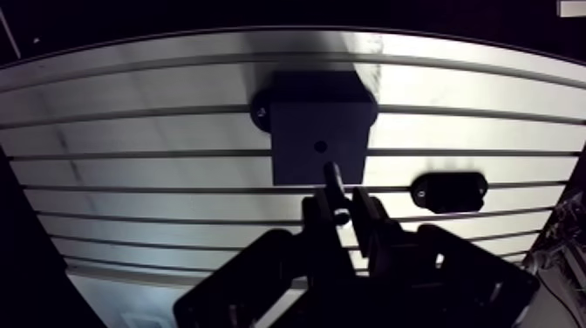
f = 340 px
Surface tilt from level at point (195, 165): 0 deg
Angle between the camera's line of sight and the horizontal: 55 deg
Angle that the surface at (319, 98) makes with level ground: 88 deg
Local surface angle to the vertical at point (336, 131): 90 deg
